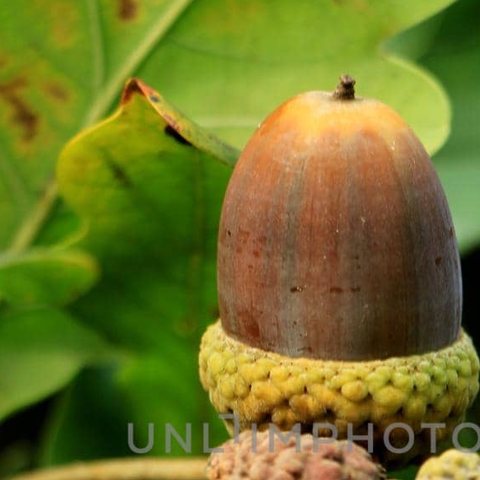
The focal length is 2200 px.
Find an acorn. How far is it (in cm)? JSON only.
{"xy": [338, 283], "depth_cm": 15.7}
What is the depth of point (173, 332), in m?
0.20
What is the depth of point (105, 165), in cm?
18.1
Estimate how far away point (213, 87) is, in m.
0.20
